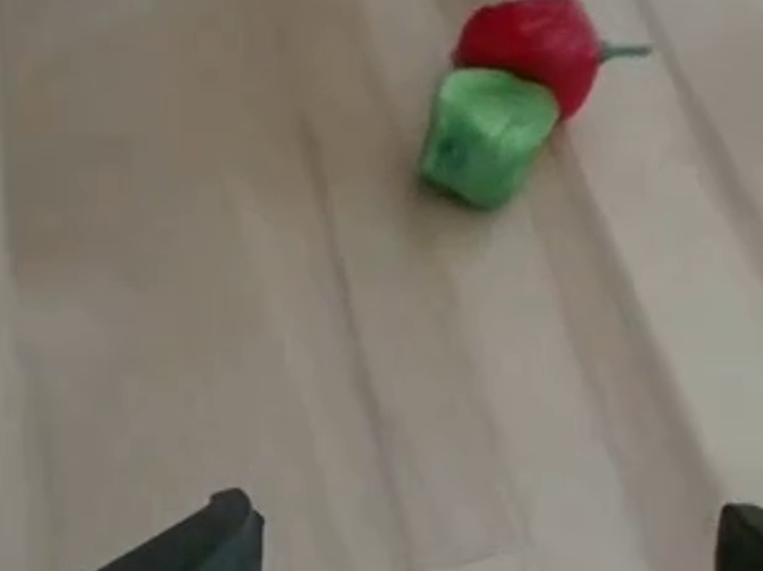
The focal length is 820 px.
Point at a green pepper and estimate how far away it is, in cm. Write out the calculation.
Position in the image: (497, 111)
Edges: (454, 193), (512, 76)
Apparent size = √((512 − 454)² + (193 − 76)²) = 131 px
Real size ≈ 3.2 cm
Distance from the camera = focal length × real size ÷ apparent size = 820 × 3.2 ÷ 131 = 20.0 cm
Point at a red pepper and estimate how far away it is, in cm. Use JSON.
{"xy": [530, 36], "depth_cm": 20.2}
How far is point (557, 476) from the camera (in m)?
0.175
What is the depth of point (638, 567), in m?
0.169
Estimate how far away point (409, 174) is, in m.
0.203
